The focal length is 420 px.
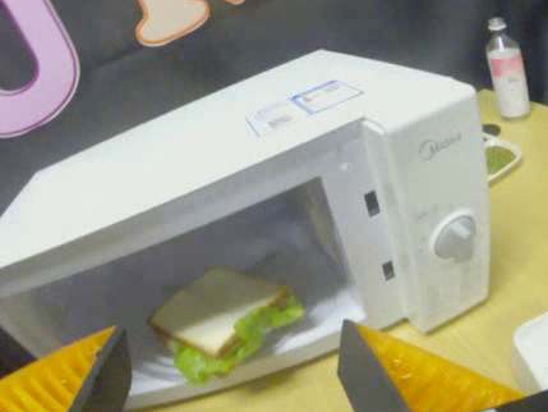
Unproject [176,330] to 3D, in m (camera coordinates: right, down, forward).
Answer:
(-0.091, 0.141, 0.378)

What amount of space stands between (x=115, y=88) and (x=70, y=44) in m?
0.107

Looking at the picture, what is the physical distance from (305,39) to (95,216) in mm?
477

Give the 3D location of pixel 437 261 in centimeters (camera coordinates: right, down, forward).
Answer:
(13.1, 5.3, 30.8)

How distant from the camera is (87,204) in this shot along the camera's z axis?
0.305 metres

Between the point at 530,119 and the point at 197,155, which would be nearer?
the point at 197,155

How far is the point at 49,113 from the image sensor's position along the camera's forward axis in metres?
0.551

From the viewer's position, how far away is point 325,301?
40.7 centimetres

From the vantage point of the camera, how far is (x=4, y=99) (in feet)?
1.703

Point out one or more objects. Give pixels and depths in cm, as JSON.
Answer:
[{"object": "small bottle", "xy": [506, 67], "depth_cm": 54.1}, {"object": "sandwich", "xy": [219, 319], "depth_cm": 37.4}]

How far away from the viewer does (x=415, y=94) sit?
0.889ft

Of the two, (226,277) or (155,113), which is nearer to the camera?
(226,277)

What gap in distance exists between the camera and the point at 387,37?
622 mm

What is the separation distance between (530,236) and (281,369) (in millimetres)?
324

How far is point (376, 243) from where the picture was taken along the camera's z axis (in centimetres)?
32.6

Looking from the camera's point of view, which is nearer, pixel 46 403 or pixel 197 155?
pixel 46 403

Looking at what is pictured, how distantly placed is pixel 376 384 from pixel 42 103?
62.7 centimetres

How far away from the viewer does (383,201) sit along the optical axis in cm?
29.5
